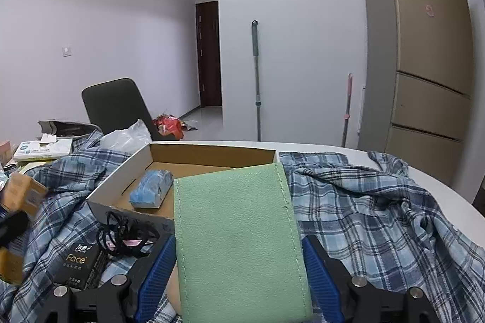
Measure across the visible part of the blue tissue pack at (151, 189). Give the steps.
Real size ≈ 4.3 cm
Edges: (138, 182), (165, 197)
Size in the image = sqrt((165 - 138)^2 + (197 - 182)^2) = 31 px
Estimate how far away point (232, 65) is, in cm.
124.9
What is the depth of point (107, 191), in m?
0.271
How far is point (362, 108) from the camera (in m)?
1.180
